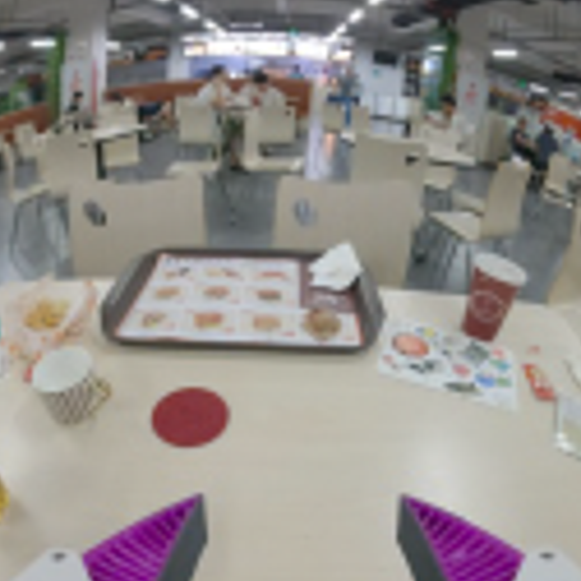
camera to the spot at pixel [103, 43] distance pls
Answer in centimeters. It's roughly 538.2 centimeters from the lens.
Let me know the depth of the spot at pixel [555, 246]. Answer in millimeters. It's roughly 3603 millimeters from the lens.
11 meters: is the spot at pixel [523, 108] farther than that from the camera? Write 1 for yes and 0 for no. 0
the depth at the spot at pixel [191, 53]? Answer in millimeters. Maybe 6407 millimeters.
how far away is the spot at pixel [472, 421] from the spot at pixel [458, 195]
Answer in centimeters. Estimated: 254.9 centimeters.
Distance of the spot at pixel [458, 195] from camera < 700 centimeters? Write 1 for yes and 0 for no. 1
